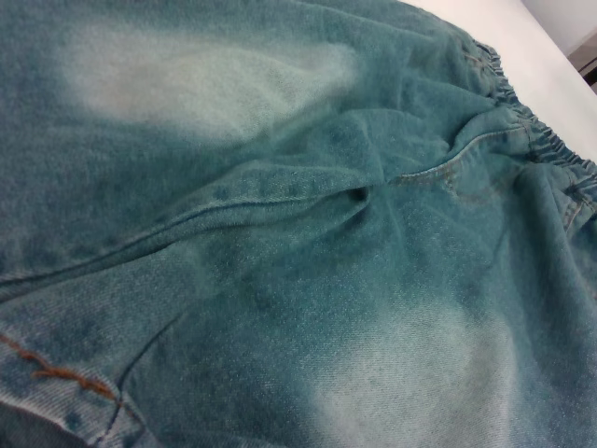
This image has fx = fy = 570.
Is point x=304, y=327 nearer the camera than the stitched hem at x=56, y=373 is? Reply YES or NO.
NO
Check whether point x=152, y=54 lies at a greater depth than point x=306, y=334. Reply YES or NO.
YES
How far do you reckon point x=306, y=334 is from the stitched hem at x=56, y=373 in centimeters?
Close to 10.9 centimetres.
Does the gap between the lens and point x=494, y=315 exceed 77 centimetres? Reply YES or NO.
NO
Find the difference in distance from the camera, point x=482, y=93 versus point x=442, y=426. Answer in centimeters.
Estimated 21.3 centimetres.
